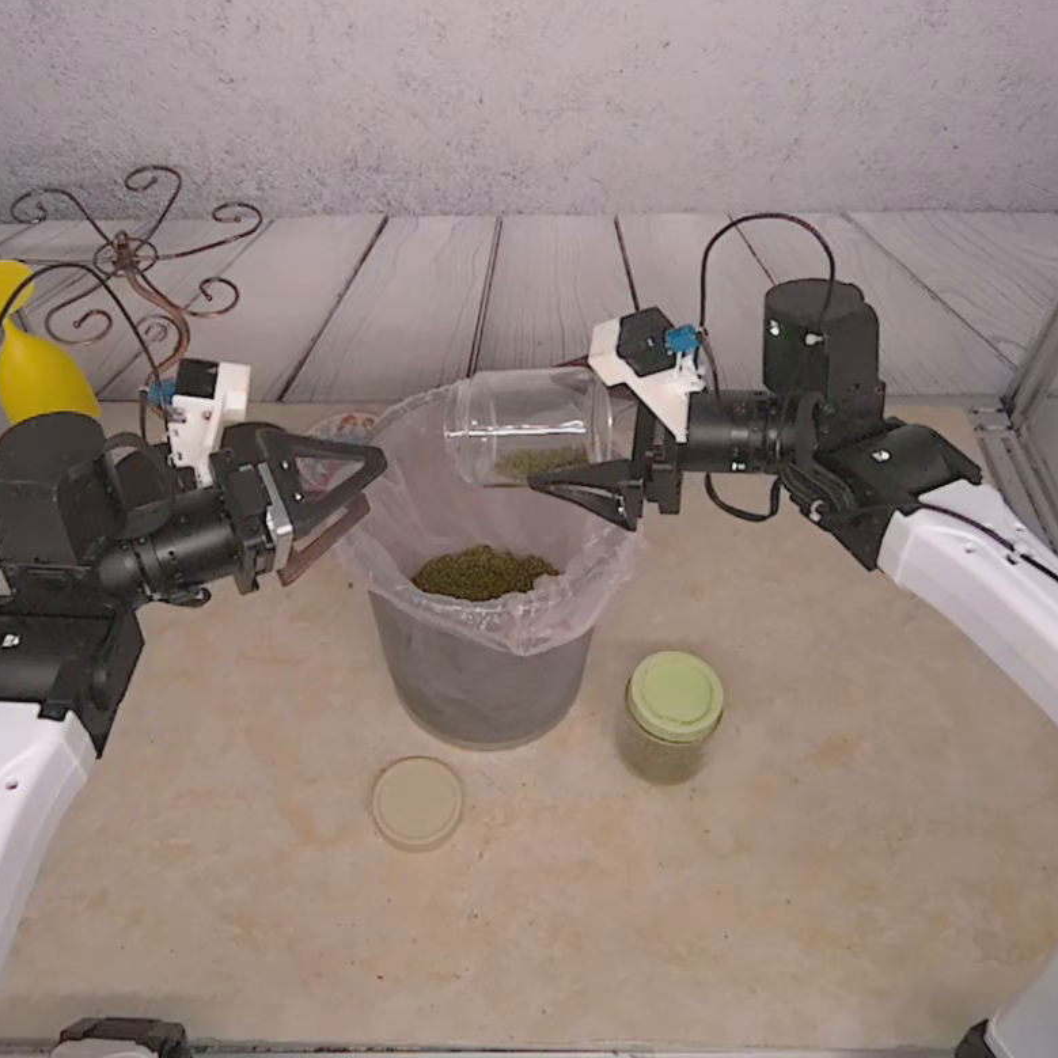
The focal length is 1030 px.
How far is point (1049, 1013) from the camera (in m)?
0.60
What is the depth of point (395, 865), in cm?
88.2
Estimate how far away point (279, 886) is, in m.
0.88
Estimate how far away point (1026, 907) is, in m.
0.85
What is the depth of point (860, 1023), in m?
0.80
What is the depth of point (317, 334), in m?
1.20
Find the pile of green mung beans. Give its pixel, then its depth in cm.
(482, 572), 99.8 cm
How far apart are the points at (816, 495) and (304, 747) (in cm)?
55.5
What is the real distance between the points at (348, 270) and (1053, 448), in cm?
86.7
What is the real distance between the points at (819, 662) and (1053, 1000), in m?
0.43
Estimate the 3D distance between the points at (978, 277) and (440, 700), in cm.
75.9
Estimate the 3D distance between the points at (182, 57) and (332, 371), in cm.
40.7
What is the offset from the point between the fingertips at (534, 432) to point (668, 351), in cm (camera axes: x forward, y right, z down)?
-10.4, 7.6, -4.4
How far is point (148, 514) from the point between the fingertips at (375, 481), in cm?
14.3
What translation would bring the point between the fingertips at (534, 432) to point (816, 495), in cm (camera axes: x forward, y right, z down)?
-11.7, 16.1, 4.2
